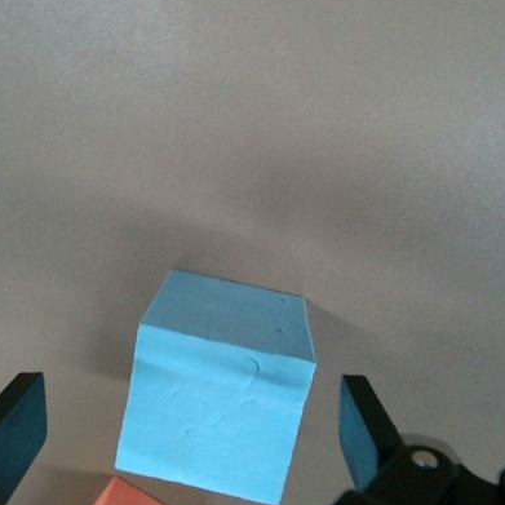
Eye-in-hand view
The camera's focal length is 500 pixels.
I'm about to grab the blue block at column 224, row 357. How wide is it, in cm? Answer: 6.0 centimetres.
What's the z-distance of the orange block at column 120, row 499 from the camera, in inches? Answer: 9.5 inches.
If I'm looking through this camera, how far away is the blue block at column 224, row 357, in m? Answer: 0.169 metres.
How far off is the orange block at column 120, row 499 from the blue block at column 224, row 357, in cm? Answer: 12.6 centimetres.
